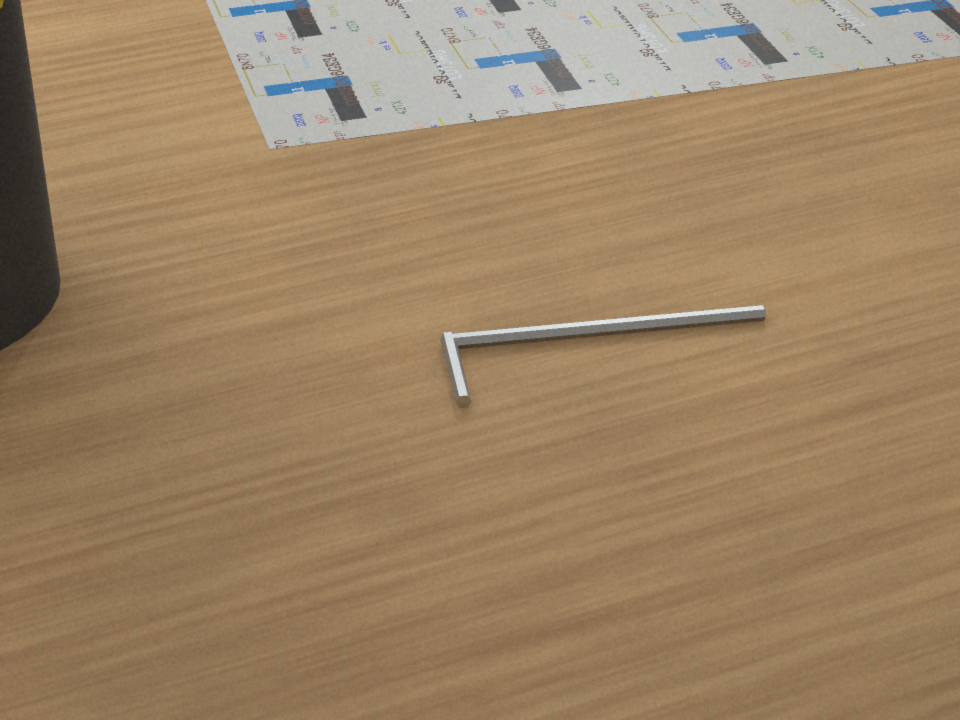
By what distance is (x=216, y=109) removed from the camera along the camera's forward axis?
2.211 feet

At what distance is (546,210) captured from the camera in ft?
1.997

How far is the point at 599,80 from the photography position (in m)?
0.685

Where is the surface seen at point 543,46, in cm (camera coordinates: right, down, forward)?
(2.1, -10.5, 71.1)

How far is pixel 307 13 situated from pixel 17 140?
8.78 inches

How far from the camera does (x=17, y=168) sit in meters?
0.537

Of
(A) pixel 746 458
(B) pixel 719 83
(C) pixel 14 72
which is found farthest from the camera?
(B) pixel 719 83

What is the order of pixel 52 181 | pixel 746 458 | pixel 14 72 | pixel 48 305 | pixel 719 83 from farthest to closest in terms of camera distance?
pixel 719 83 → pixel 52 181 → pixel 48 305 → pixel 14 72 → pixel 746 458

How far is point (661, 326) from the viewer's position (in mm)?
547

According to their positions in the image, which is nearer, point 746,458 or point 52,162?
point 746,458

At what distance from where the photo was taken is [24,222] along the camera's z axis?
54.4 centimetres

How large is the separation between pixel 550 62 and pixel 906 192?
5.55 inches

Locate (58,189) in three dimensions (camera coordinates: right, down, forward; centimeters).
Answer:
(-12.5, -5.0, 62.8)

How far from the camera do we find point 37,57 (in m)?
0.714

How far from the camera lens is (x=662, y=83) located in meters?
0.682

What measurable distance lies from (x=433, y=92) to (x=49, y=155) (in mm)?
123

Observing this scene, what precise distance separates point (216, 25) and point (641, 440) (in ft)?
0.969

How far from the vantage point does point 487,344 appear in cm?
54.3

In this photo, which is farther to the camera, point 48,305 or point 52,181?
point 52,181

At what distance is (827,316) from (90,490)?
19.5 centimetres

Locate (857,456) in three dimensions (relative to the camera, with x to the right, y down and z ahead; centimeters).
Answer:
(8.8, 2.3, 49.7)

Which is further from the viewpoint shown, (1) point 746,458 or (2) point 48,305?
(2) point 48,305

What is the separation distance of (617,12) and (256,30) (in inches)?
4.91
